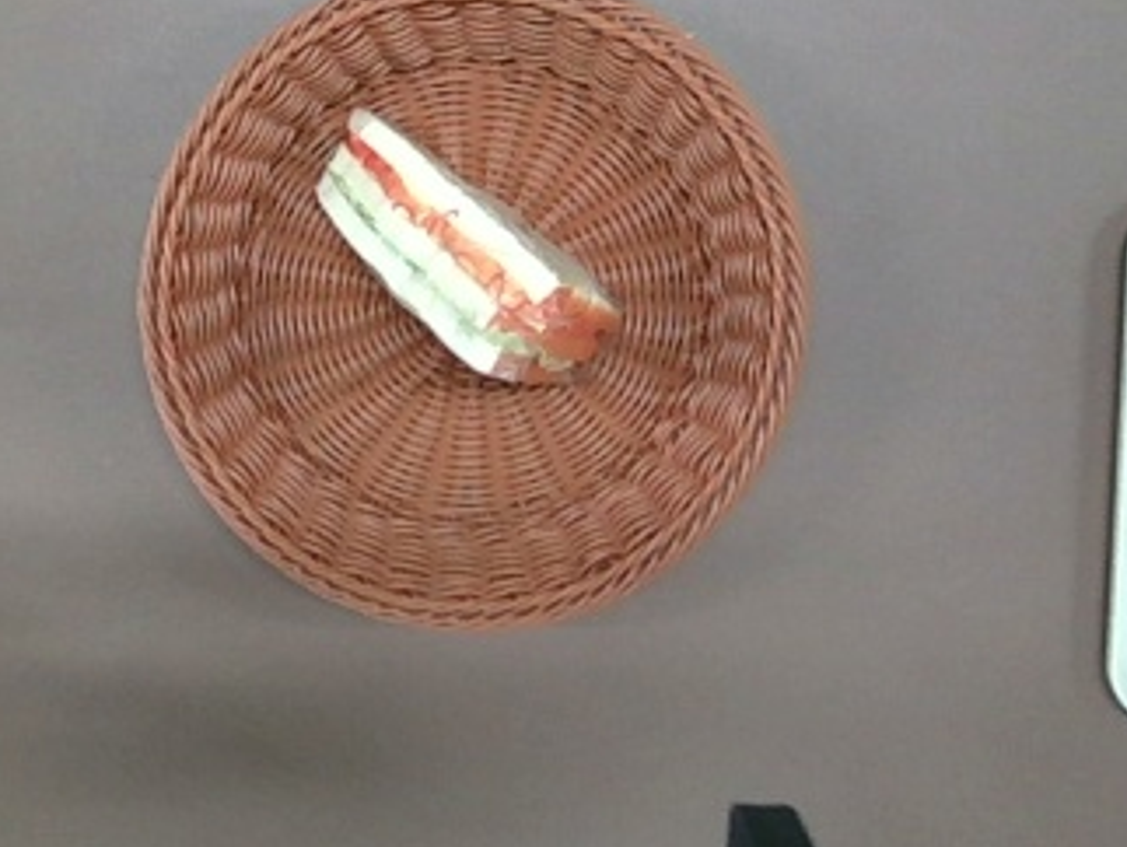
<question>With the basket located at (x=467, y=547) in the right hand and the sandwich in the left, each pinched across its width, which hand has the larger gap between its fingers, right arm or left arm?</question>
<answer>right arm</answer>
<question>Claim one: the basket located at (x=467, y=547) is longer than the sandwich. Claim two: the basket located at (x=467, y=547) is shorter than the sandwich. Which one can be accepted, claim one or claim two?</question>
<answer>claim one</answer>
